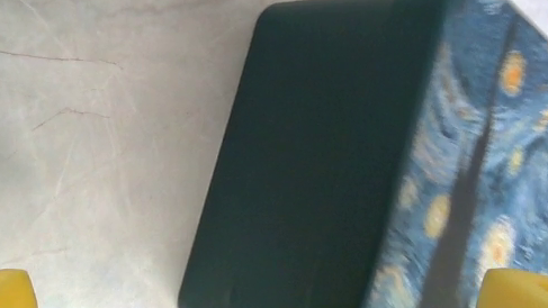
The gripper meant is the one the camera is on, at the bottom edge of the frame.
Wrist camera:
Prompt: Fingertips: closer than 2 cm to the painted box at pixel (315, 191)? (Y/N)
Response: N

